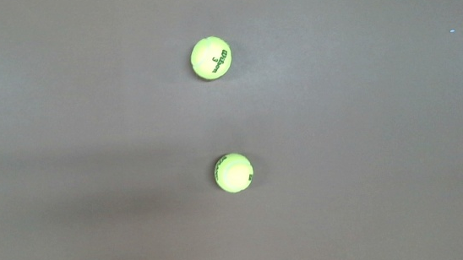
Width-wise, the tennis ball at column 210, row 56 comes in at 6.5 centimeters.
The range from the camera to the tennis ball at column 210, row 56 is 52.2 centimeters.
